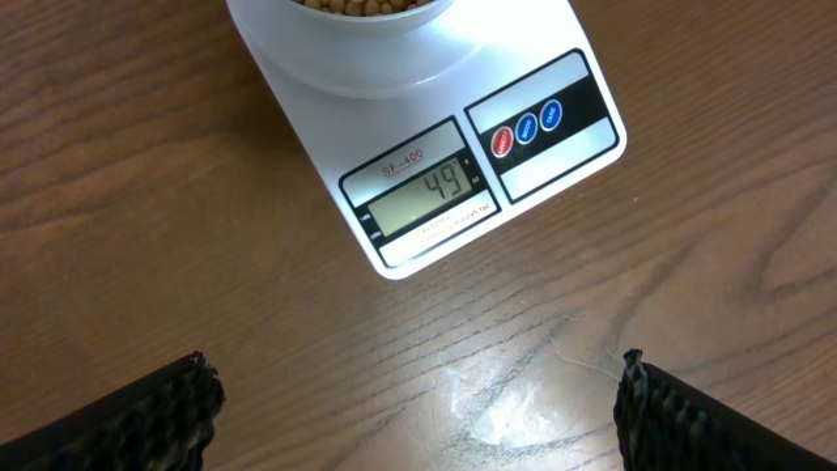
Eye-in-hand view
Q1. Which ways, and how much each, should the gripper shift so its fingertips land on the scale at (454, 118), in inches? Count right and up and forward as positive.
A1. (+0.6, +1.2, +5.8)

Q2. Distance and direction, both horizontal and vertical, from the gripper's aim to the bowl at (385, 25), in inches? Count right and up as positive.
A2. (-0.6, +2.9)

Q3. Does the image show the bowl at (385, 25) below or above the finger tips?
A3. above

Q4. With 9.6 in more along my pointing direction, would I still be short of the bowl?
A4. no

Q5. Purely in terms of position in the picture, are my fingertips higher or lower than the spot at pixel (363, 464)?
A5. higher

